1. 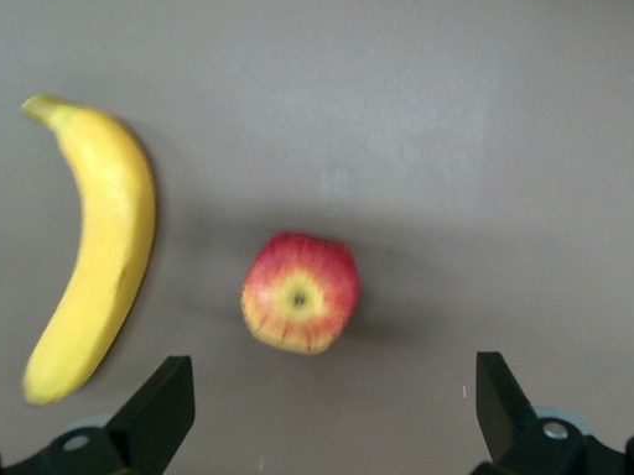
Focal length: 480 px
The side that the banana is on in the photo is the left.
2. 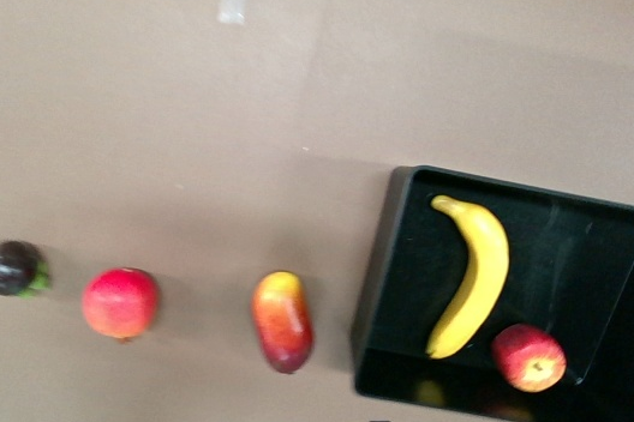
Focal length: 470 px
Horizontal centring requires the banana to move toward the left.
